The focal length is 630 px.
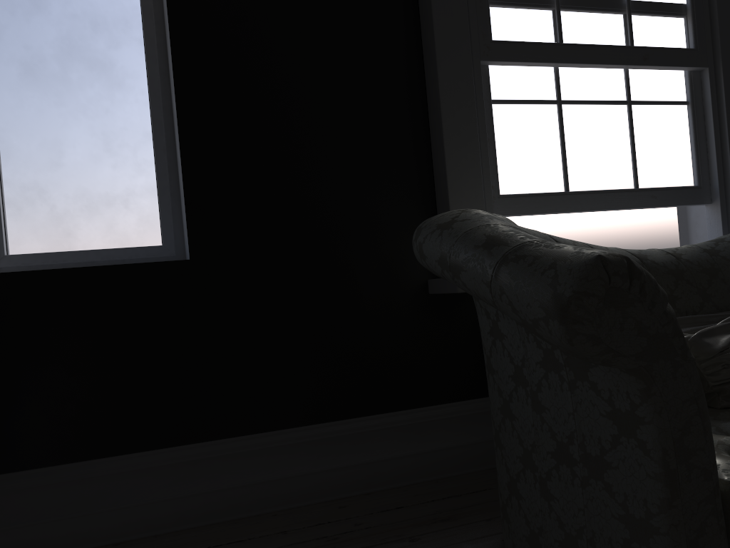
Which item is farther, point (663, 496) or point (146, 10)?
point (146, 10)

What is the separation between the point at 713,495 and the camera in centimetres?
132

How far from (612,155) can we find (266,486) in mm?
2340

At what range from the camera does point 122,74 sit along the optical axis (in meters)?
2.86

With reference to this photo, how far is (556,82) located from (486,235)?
6.28 feet

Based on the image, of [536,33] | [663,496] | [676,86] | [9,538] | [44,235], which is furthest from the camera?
[676,86]

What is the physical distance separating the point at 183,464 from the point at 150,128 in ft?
4.93

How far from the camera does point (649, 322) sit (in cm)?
128

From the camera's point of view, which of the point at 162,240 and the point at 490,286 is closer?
the point at 490,286

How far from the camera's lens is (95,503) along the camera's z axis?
2.46 metres

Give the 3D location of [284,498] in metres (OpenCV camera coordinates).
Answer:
(-0.34, 0.89, 2.66)

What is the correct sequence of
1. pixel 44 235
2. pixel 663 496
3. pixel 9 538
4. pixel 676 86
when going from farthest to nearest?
pixel 676 86, pixel 44 235, pixel 9 538, pixel 663 496

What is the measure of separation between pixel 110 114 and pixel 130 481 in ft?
5.24

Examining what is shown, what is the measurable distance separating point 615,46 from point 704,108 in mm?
660

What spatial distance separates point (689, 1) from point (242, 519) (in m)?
3.40

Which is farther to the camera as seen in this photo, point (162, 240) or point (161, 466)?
point (162, 240)

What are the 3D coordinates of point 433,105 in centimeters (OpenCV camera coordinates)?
(32, -83, 289)

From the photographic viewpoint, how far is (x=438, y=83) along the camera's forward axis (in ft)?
9.30

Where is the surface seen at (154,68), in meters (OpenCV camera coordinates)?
(-0.96, -0.99, 2.87)

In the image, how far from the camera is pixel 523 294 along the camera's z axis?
4.44ft

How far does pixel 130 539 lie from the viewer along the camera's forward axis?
2.47 meters

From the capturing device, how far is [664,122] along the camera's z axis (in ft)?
11.0

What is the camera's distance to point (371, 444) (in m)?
2.81
